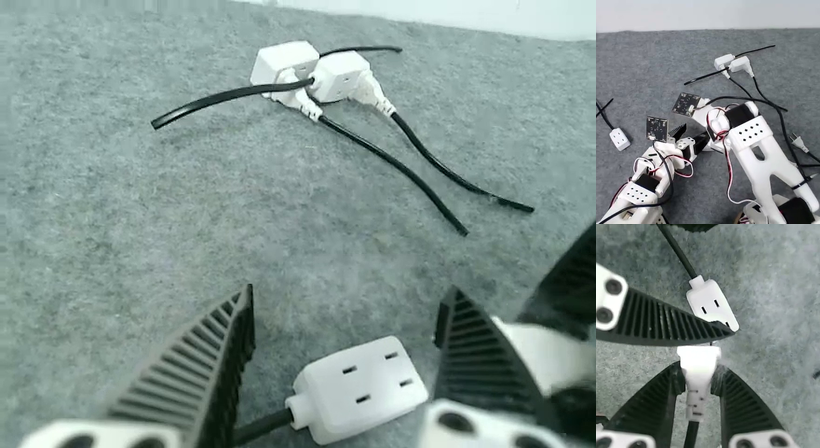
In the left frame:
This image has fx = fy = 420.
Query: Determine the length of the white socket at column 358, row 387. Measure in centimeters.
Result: About 5.6 centimeters.
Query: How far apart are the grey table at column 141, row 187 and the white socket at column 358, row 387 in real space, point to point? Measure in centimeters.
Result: About 15.1 centimeters.
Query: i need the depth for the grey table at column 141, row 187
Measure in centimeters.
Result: About 22.8 centimeters.
